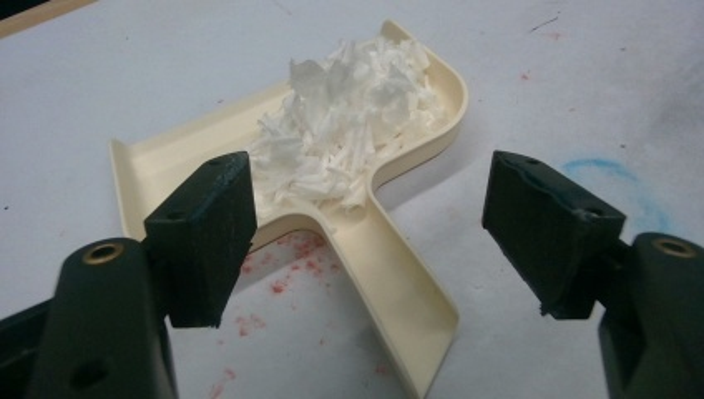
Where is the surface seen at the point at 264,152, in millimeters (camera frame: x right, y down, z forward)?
(-41, -23, 171)

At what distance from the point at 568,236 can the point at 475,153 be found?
0.110 metres

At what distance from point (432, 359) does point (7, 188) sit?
247 mm

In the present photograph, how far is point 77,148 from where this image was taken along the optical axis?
21.6 centimetres

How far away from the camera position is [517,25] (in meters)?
0.229

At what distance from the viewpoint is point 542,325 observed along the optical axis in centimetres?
13.3

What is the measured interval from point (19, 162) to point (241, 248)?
21.1cm

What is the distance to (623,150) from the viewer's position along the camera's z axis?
0.170 metres

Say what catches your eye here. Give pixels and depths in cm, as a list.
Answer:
- dustpan (387,268): 15.2 cm
- paper shreds (347,117): 16.6 cm

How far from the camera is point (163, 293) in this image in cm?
7.5

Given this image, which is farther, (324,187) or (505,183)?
(324,187)

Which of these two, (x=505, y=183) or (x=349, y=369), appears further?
(x=349, y=369)

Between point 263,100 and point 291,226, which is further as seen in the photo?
point 263,100

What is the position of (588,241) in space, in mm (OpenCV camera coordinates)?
(47, 8, 71)

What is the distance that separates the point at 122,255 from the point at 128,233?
0.111 metres

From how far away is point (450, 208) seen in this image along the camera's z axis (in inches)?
6.45

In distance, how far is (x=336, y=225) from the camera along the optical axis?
0.166 meters

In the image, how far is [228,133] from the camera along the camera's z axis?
0.207 meters
